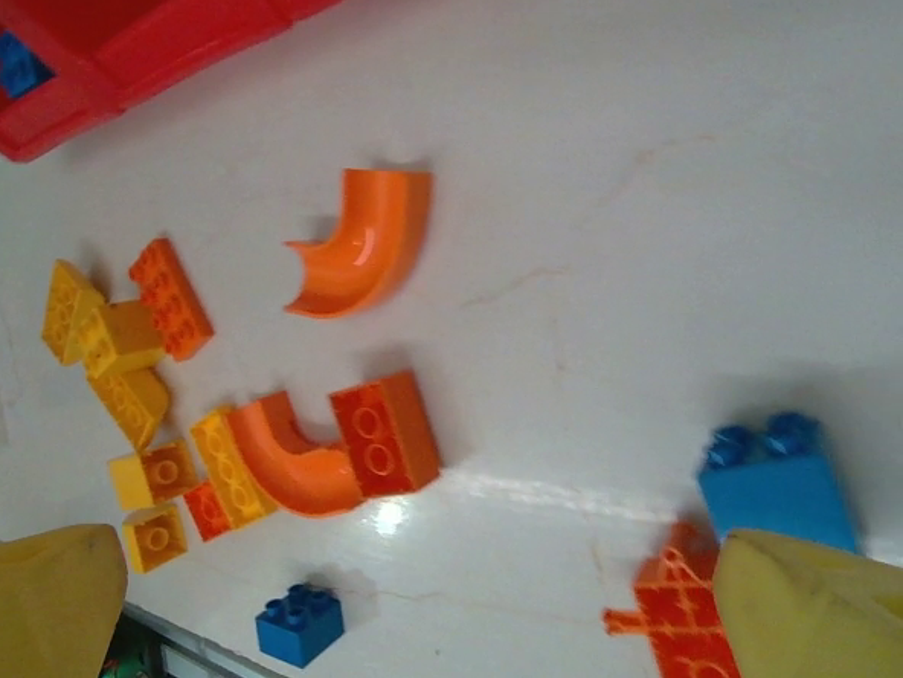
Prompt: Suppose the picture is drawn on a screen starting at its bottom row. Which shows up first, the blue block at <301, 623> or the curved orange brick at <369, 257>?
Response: the blue block

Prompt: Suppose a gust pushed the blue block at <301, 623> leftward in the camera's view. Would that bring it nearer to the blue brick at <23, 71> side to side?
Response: yes

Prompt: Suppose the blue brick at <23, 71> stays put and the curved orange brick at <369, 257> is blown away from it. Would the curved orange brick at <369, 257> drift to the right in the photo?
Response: yes

